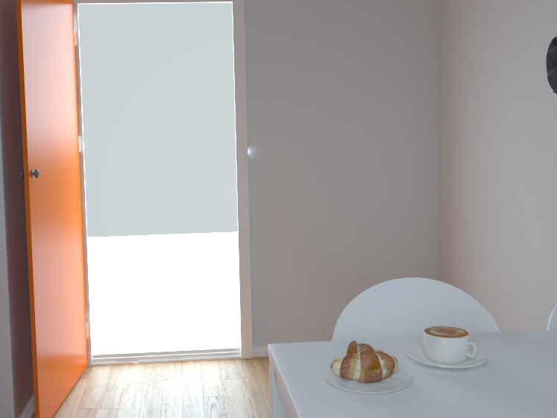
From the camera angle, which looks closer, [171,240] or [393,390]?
[393,390]

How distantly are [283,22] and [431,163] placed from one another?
3.86 feet

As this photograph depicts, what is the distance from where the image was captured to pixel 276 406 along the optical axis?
1.52 m

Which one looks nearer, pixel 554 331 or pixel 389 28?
pixel 554 331

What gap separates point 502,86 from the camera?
10.2ft

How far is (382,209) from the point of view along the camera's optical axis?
388 centimetres

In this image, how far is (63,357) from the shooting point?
3176 mm

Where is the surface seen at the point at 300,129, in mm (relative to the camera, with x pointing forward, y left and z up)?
(3764, -126, 452)

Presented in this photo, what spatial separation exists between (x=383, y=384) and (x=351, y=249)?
260 centimetres

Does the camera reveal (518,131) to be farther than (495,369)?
Yes

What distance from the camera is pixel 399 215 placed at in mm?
3897

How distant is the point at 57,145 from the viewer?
3109 mm

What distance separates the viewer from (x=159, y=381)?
11.3 ft

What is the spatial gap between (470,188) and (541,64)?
2.89 feet

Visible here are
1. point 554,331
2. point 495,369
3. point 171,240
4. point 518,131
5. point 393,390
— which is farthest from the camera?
point 171,240

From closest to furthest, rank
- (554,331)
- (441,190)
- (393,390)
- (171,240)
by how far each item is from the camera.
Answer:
(393,390) → (554,331) → (441,190) → (171,240)

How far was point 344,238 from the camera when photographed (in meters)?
3.86

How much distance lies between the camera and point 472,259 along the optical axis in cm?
353

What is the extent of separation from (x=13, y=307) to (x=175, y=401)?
91cm

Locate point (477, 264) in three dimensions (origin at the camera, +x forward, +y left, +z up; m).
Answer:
(3.47, -1.01, -0.28)

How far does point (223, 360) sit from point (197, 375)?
27cm

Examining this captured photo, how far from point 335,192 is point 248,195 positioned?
0.51m

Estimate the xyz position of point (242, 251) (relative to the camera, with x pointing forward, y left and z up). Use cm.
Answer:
(375, 20, -24)
